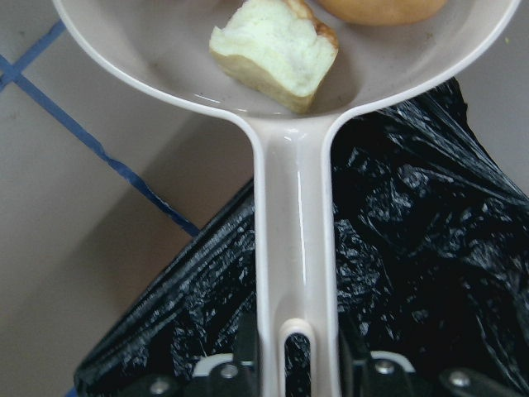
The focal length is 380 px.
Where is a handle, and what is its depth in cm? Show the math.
Location: (294, 236)
Opposite edges: (256, 258), (334, 257)
Size in pixels = √((334 - 256)² + (258 - 257)²) = 78 px
Real size ≈ 3.1 cm
Depth = focal length × real size / size in pixels = 380 × 3.1 / 78 = 15.1 cm
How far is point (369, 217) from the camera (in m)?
0.290
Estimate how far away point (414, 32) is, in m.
0.212
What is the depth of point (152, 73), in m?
0.202
